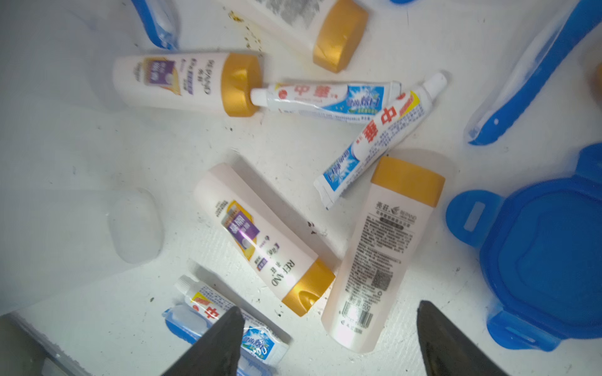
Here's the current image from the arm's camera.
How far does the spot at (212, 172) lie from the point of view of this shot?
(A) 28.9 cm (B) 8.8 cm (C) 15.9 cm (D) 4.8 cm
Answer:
C
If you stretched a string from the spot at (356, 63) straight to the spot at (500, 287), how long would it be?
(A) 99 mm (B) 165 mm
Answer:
B
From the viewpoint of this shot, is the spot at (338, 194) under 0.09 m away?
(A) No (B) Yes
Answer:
A
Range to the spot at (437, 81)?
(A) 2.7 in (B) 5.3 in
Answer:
B
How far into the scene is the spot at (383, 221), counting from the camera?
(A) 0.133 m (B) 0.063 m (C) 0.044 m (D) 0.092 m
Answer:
A
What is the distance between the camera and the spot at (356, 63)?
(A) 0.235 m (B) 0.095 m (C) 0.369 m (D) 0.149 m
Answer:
D
